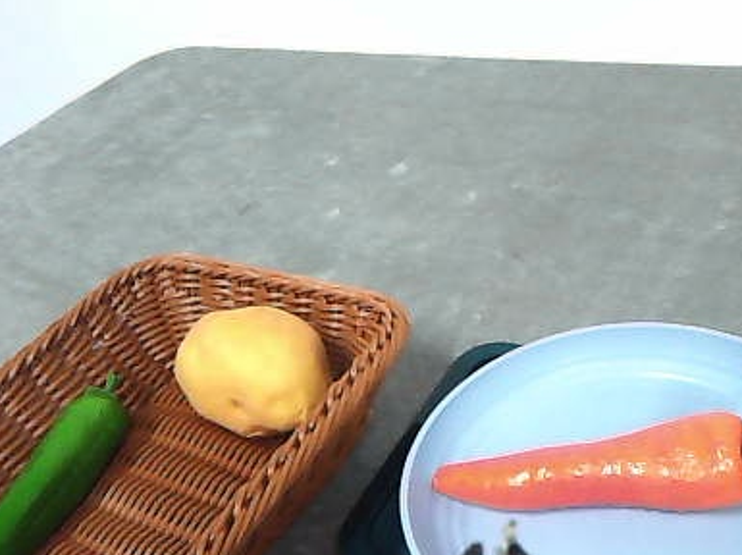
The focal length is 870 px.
Query: Relative to where the potato at pixel (251,369) is in the frame, is the carrot at pixel (613,465) up or down?
Result: down
Query: Check this for me: is the potato at pixel (251,369) narrower than 10 cm? Reply YES or NO.
Result: YES
Query: Quick one: in the image, is the long green pepper at pixel (18,519) down or up from the potato at pixel (251,369)?
Result: down
Query: To reach the long green pepper at pixel (18,519), which way would the carrot at pixel (613,465) need to slide across the image, right or left?
Result: left
Query: Quick one: in the image, is the potato at pixel (251,369) right of the carrot at pixel (613,465) or left of it?
Result: left
